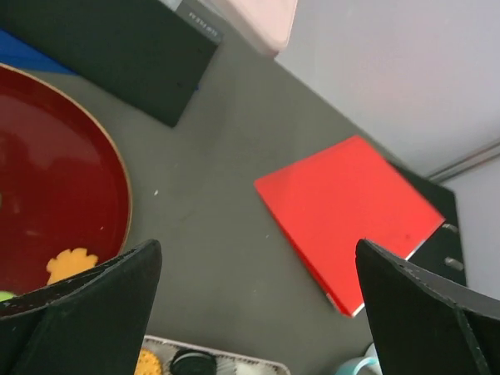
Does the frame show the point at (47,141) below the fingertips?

no

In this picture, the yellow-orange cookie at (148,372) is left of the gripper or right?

left

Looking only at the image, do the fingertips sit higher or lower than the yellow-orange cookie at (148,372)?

higher

